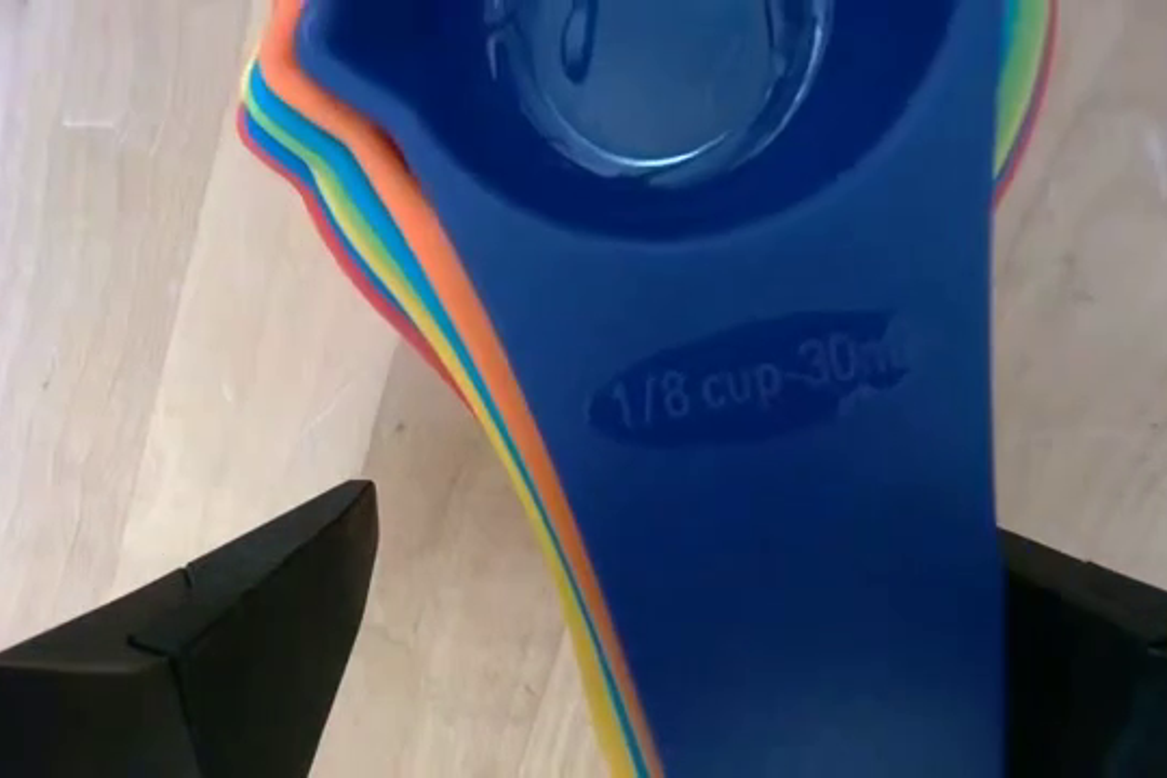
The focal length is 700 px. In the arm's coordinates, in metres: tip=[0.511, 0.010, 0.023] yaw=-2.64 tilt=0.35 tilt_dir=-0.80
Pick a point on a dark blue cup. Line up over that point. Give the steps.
Dark blue cup: at (759, 325)
Spot straight below the gripper: (612, 518)
Error right in the picture ≈ 0.013 m
Error up in the picture ≈ 0.025 m
Picture right, in the arm's axes = (cos(yaw), sin(yaw)) = (cos(-2.64), sin(-2.64)) = (-0.877, -0.481)
Picture up, in the arm's axes = (-sin(yaw), cos(yaw)) = (0.481, -0.877)
Move = error right × picture right + error up × picture up = 0.013 × (-0.877, -0.481) + 0.025 × (0.481, -0.877) = (0.001, -0.028) m
New position = tip + move = (0.511, 0.010) + (0.001, -0.028) = (0.512, -0.018) m
Distance to move = √(0.001² + (-0.028)²) = 0.028 m
Lined up before the move (within 0.02 m)? 0.028 ≥ 0.02, so no
